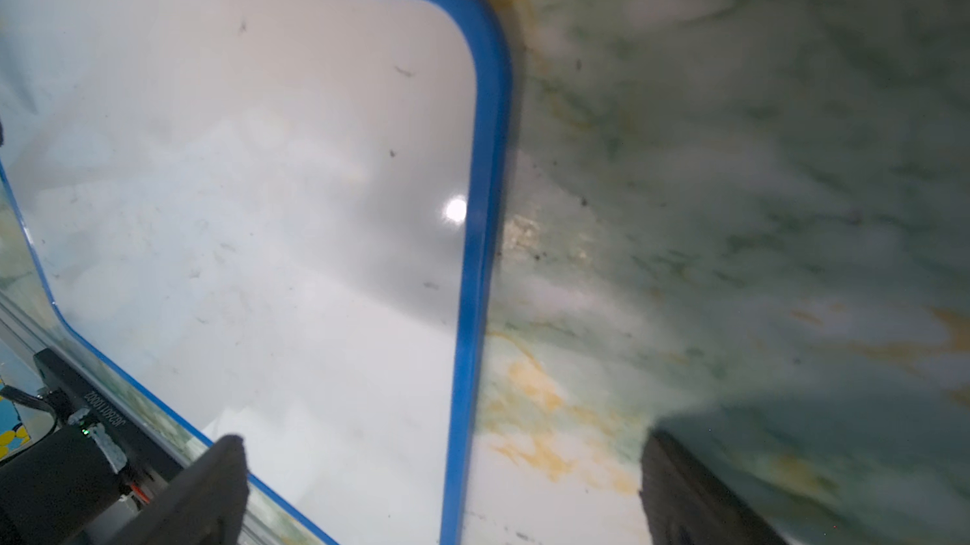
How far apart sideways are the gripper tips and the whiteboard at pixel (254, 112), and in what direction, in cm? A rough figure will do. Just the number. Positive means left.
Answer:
+5
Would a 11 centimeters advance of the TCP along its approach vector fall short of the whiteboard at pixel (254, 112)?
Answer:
No
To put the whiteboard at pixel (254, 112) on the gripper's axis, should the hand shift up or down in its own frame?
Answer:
up
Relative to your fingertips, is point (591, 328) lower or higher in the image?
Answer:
Higher
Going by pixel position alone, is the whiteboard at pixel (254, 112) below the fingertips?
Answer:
No
